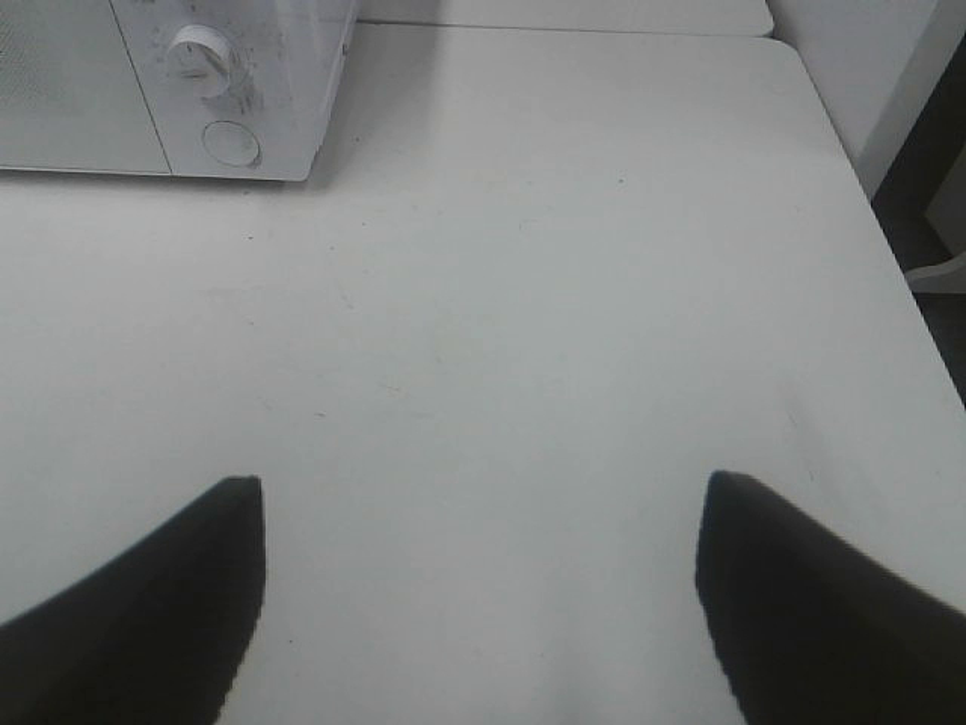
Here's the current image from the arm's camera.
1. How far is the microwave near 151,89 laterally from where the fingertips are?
195 mm to the left, approximately.
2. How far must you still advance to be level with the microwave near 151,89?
Approx. 392 mm.
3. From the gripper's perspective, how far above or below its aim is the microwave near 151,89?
You need 45 mm up.
